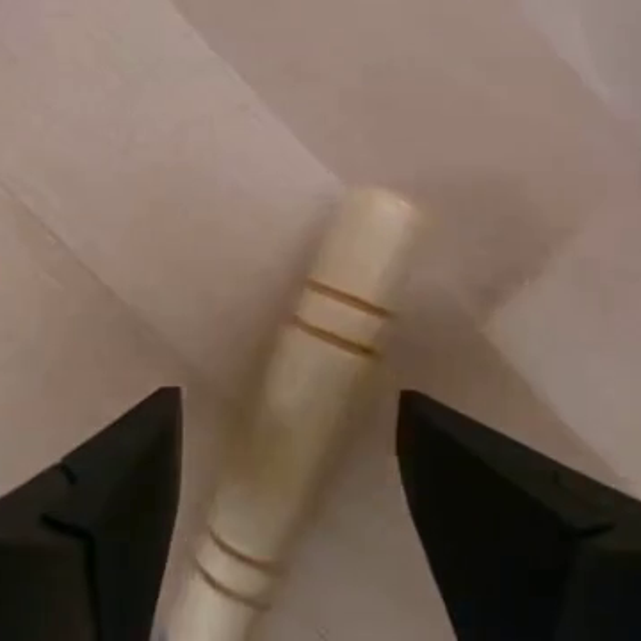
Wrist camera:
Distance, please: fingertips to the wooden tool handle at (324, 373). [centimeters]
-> 0.9 centimeters.
